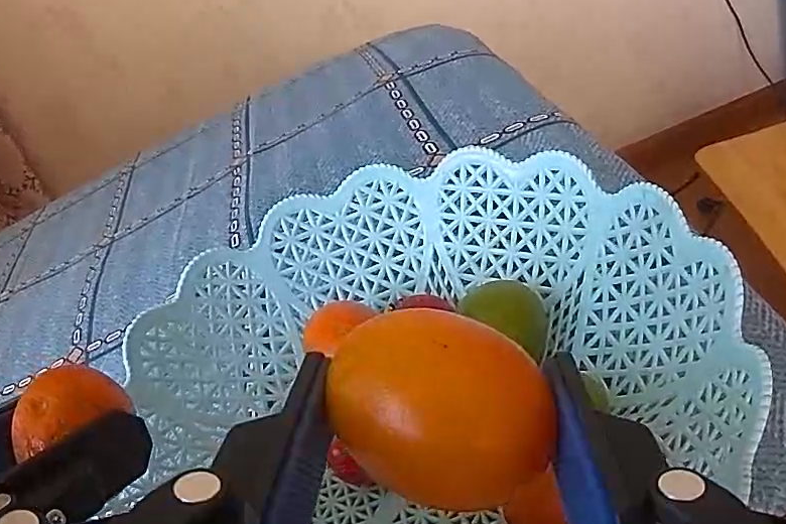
Prompt: Suppose you trimmed away the right half of the picture. Would most of the blue checked cover at x=56, y=284 remain?
(A) no
(B) yes
Response: (B) yes

Prompt: Pushing the pale turquoise lattice basket at x=644, y=298 from its left side in the image, would it travel toward the middle or the edge of the photo?
(A) the edge
(B) the middle
Response: (A) the edge

Prompt: Turning the image 90 degrees counterclockwise, in which half would the pale turquoise lattice basket at x=644, y=298 land, bottom or top?
(A) top
(B) bottom
Response: (A) top

